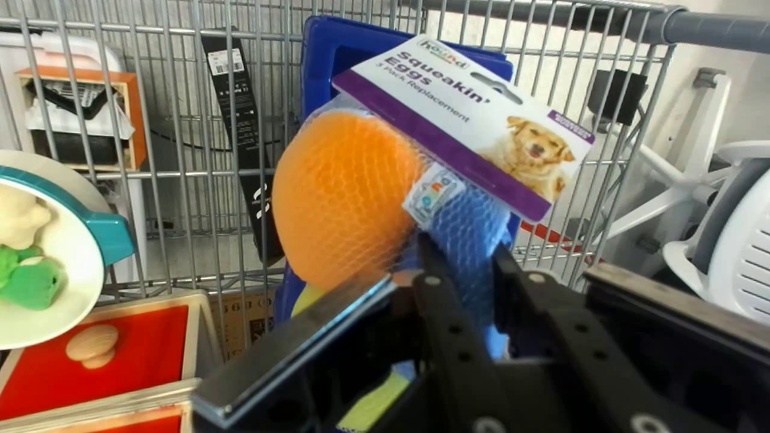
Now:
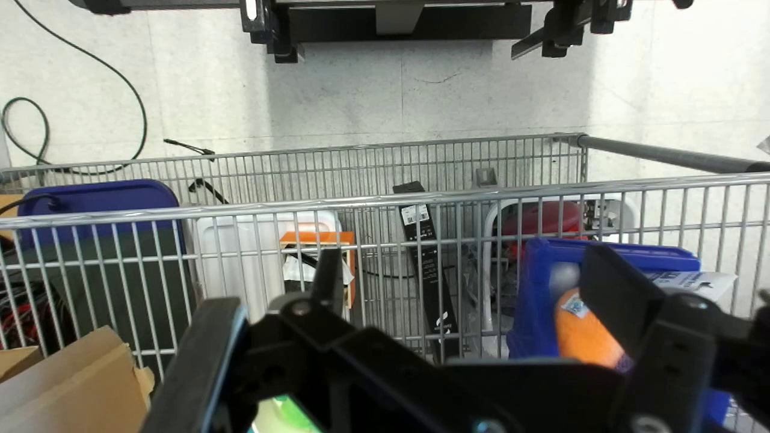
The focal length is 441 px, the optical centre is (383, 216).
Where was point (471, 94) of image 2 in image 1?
out of view
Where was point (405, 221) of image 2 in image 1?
[214, 70]
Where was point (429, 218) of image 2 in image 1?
[244, 69]
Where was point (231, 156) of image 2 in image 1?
out of view
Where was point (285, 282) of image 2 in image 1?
[31, 133]
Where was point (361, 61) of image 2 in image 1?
out of view
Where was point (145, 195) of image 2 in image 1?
out of view
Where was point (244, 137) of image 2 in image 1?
out of view
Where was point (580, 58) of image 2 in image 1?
out of view
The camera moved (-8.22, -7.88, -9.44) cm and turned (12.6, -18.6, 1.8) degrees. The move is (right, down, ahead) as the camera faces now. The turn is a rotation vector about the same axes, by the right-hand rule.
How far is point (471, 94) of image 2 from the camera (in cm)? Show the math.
Same point in image 1: out of view, so can't triangulate
Depth by eye ≈ 113.3 cm
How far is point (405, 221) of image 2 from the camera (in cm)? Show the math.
Same point in image 1: (214, 70)
Lens distortion: small
Without the rotation = (214, 70) rotated by (-12.6, 18.6, -1.8) degrees = (366, 181)
Disparity in y = 181 − 221 = -40 px
Pixels from centre = 181 − 216 = -35 px
Depth = (focal length × move down − pixels from centre × move ahead) / disparity = (441 × (-7.88) − (-35) × (-9.44)) / (-40) = (-3475.08 − 330.4) / (-40) = -3805.48 / (-40) = 95.1 cm
